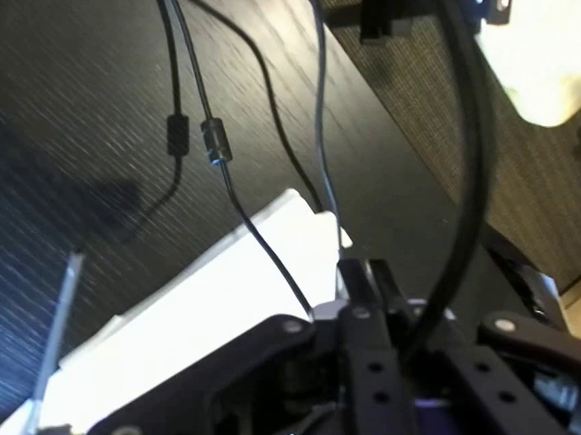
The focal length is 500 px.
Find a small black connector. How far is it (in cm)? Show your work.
Location: (211, 126)
Edges: (210, 118), (222, 162)
Size in the image = √((222 − 210)² + (162 − 118)²) = 46 px
Real size ≈ 3.0 cm
Depth = focal length × real size ÷ size in the image = 500 × 3.0 ÷ 46 = 32.6 cm
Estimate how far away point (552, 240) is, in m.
1.398
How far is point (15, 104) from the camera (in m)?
0.291
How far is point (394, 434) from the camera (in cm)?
7.7
